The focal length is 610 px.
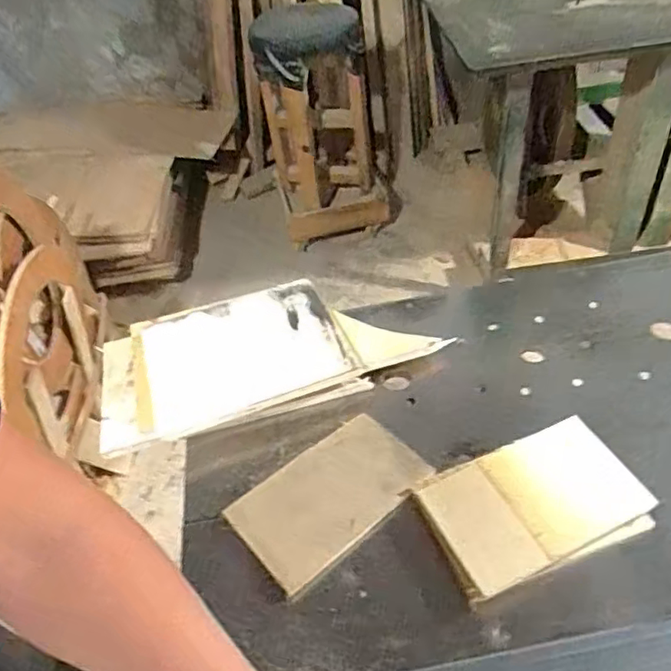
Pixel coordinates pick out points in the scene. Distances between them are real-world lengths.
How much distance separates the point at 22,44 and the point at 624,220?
2095mm

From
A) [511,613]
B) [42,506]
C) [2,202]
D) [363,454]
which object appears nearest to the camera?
[42,506]

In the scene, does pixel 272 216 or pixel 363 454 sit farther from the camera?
pixel 272 216

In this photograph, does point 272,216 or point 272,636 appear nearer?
point 272,636

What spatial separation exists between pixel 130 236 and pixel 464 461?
1.35 metres

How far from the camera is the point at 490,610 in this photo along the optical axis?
0.54 metres

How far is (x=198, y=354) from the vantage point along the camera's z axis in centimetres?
76.9

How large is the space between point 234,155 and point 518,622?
194.0 centimetres

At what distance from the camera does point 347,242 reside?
6.622 feet

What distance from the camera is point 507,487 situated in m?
0.60

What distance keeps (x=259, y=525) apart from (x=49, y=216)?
1.10m

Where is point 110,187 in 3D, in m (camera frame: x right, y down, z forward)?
(-0.751, -0.492, 2.037)

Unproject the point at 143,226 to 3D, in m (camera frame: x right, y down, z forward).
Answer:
(-0.588, -0.336, 1.878)

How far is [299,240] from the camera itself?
203.2 centimetres

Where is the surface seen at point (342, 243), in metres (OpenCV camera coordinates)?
(0.022, -0.303, 2.022)

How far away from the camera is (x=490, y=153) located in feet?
6.65

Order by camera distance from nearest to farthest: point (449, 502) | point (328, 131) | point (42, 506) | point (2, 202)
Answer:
point (42, 506) → point (449, 502) → point (2, 202) → point (328, 131)

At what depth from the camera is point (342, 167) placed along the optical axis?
78.04 inches

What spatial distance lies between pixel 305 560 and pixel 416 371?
269 millimetres

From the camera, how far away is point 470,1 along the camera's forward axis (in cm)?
149.2

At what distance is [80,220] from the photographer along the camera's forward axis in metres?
1.81

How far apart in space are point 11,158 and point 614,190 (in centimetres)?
189.1

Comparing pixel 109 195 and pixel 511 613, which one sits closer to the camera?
pixel 511 613
